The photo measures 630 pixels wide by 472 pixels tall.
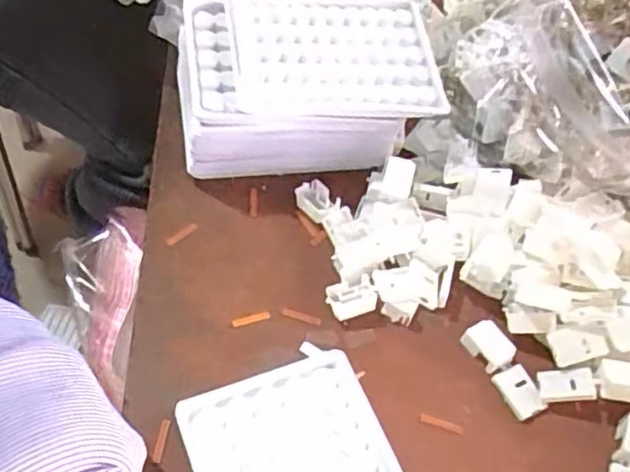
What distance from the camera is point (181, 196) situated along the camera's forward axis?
408 mm

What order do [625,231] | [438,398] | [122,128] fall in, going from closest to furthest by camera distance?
[438,398] < [625,231] < [122,128]

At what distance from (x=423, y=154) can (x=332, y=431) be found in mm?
208

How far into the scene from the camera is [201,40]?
0.399 metres

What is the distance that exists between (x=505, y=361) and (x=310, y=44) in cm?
22.0

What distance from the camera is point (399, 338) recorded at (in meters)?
0.377

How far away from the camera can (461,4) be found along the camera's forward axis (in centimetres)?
52.4

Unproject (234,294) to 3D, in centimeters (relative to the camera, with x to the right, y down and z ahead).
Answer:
(-4.8, 3.4, 37.3)

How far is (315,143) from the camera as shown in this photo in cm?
40.8

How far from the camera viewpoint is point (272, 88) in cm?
38.3

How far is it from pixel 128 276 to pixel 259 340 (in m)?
0.544

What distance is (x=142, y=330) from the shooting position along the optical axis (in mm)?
353

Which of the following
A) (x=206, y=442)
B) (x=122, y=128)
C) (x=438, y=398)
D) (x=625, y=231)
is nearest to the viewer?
(x=206, y=442)

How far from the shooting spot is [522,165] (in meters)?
0.423

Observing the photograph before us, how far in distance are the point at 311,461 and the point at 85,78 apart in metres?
0.599

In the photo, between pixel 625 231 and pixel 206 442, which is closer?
pixel 206 442

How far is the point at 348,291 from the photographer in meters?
0.380

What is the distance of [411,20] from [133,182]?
45.5cm

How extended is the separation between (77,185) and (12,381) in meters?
0.801

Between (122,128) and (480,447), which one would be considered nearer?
(480,447)

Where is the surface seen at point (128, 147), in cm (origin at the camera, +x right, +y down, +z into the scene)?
(-22.1, -10.3, 74.5)

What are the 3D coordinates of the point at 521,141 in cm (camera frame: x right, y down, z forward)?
(12.4, -5.8, 41.6)
